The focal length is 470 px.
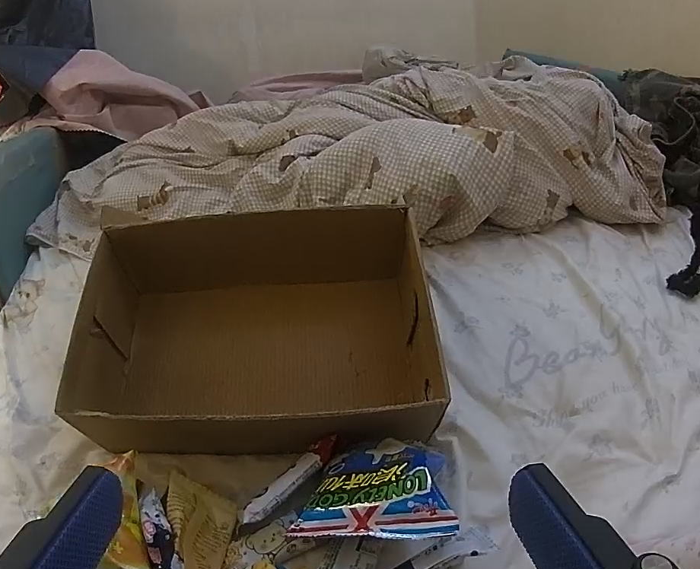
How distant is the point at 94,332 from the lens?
35.2 cm

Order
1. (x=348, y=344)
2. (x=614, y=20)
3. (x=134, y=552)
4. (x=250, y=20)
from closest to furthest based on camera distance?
(x=134, y=552) → (x=348, y=344) → (x=614, y=20) → (x=250, y=20)

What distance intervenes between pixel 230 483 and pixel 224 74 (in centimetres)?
163.9

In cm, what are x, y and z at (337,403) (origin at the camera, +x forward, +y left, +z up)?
(39.0, 1.0, -10.1)

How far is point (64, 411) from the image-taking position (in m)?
0.287

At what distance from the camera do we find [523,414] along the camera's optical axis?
37.2 centimetres

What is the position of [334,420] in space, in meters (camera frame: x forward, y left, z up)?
(0.294, 0.010, -0.087)

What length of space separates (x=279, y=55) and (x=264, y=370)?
1.551 m

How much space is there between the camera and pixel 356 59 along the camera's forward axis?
1.683 m

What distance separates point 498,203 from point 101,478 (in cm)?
59.5

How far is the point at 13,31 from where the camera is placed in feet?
2.649

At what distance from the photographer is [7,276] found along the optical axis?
0.612m

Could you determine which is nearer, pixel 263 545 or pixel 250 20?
pixel 263 545

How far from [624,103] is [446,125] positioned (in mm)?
636

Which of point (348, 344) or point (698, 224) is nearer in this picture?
point (348, 344)

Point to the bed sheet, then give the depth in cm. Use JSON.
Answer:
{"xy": [641, 378], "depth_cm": 37.8}

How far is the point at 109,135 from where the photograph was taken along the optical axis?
0.963m

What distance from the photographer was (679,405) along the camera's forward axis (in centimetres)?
33.9
